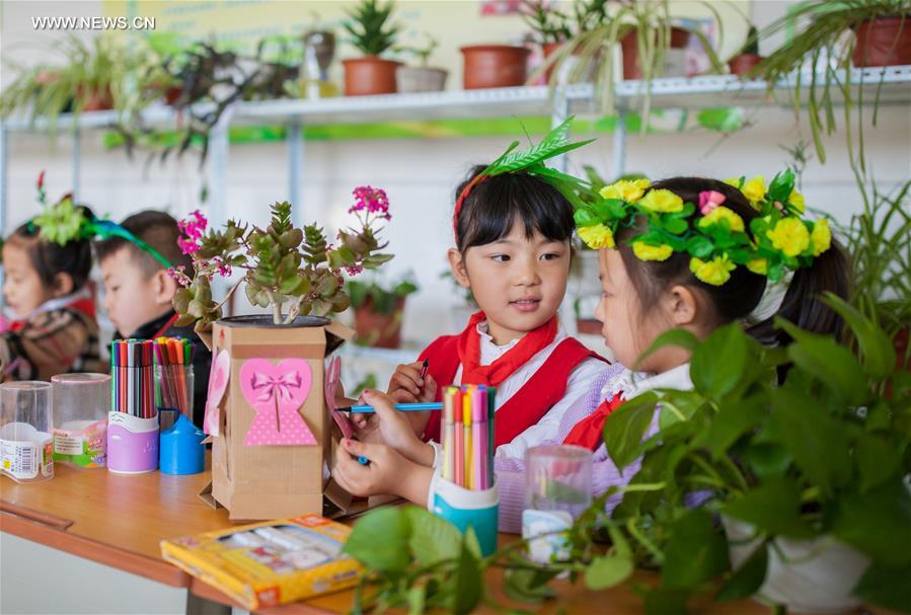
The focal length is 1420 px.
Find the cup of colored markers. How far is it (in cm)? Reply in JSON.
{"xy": [469, 464], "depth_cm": 134.6}
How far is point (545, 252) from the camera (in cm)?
175.1
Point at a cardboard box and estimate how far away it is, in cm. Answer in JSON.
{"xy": [271, 464], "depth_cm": 145.0}
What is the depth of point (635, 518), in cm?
131.0
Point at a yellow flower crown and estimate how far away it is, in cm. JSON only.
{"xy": [710, 227], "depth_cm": 140.6}
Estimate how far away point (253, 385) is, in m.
1.440
